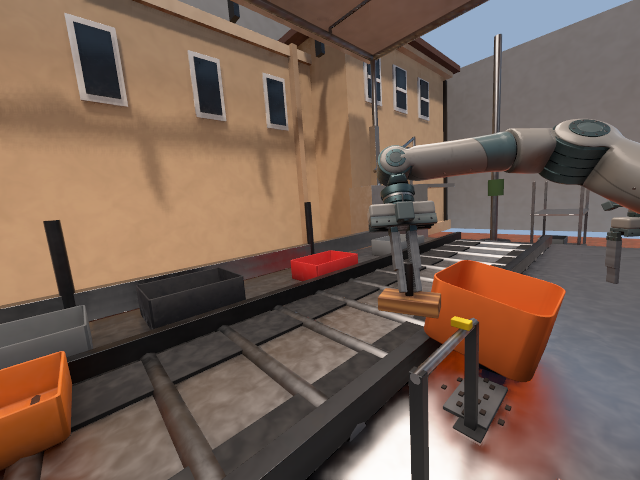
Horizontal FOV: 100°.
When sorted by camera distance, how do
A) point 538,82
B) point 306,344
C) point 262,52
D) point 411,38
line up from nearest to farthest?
1. point 306,344
2. point 411,38
3. point 262,52
4. point 538,82

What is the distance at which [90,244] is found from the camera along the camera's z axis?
429.4cm

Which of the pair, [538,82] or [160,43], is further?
[538,82]

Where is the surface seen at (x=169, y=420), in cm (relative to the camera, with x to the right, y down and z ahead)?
(-39.0, 46.8, 69.2)

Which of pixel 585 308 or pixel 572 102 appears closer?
pixel 585 308

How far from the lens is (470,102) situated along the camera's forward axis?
9.993m

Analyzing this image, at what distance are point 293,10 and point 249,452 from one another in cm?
535.8

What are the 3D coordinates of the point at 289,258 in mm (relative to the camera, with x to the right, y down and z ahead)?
(-254, 154, 2217)

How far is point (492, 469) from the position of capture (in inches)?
20.83

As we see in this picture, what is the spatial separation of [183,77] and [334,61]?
11.297 ft

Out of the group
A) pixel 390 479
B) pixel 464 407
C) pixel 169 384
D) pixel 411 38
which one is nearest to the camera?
pixel 390 479

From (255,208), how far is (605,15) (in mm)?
10849

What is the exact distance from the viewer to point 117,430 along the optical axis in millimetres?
692

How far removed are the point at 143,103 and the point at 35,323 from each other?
4.857m

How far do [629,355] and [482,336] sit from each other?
0.545 m

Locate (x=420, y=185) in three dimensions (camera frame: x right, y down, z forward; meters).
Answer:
(1.476, -0.800, 3.918)

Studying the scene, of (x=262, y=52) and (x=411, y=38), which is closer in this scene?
(x=411, y=38)

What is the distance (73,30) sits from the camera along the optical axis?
3.976 m

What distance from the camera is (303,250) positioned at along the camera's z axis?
231.3 centimetres

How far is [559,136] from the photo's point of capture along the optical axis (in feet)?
1.610

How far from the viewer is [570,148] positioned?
0.476m

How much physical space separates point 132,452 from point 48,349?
0.593 metres

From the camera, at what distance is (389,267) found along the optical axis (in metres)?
2.027
